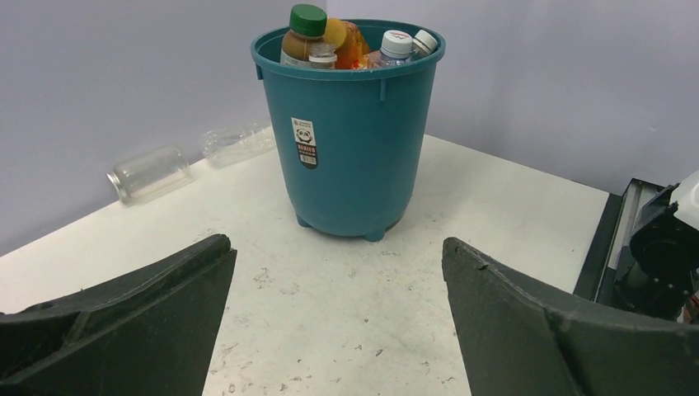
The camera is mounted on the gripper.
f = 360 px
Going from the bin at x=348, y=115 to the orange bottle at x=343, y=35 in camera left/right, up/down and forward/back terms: 6 millimeters to the left, 94 millimeters up and 14 millimeters forward.
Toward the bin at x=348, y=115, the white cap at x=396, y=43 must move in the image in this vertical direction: down.
